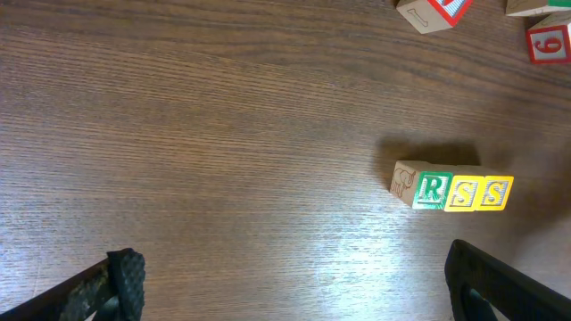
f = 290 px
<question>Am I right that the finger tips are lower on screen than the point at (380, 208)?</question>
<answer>Yes.</answer>
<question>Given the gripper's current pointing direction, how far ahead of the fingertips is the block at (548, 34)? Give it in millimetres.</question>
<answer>About 177 mm.</answer>
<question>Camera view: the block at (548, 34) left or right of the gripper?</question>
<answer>Right.</answer>
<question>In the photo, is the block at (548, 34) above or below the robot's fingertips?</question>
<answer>Above.</answer>
